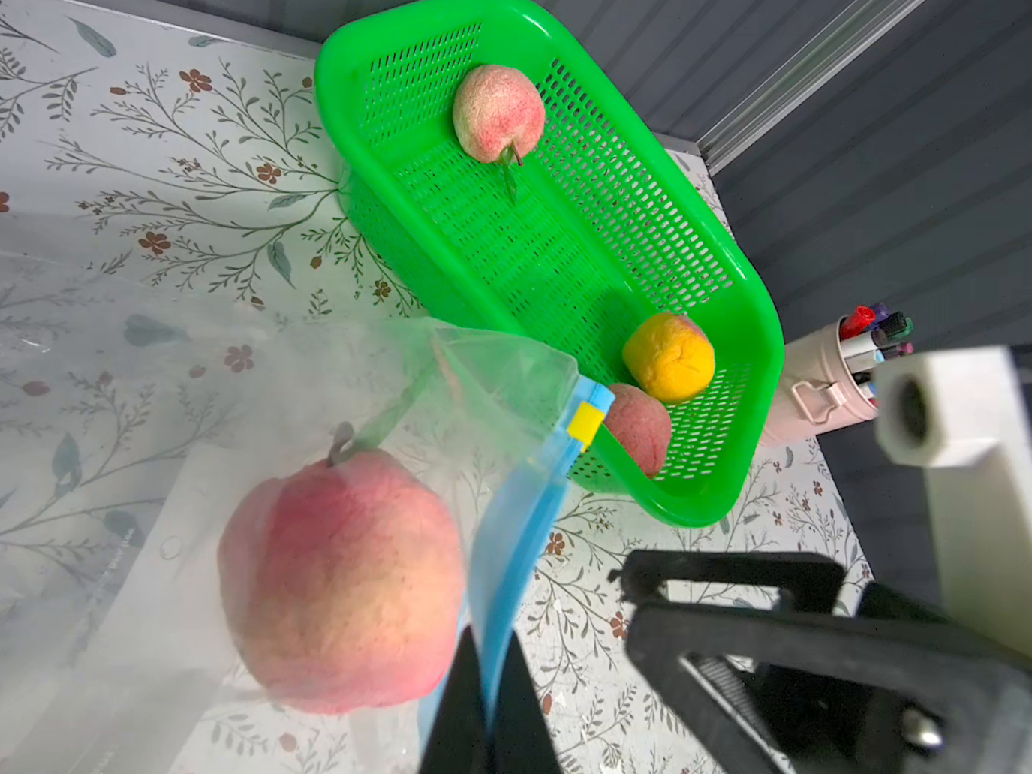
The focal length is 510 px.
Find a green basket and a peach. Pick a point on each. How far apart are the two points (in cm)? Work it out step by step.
Green basket: pixel (607, 246), depth ≈ 48.9 cm
Peach: pixel (497, 99), depth ≈ 39.4 cm
Offset in the image plane ≈ 13.8 cm
Depth offset = 48.9 − 39.4 = 9.5 cm
Distance = √(offset in the image plane² + depth offset²) = √(13.8² + 9.5²) = 16.8 cm
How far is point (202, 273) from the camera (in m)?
0.308
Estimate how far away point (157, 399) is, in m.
0.274
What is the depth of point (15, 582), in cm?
22.3
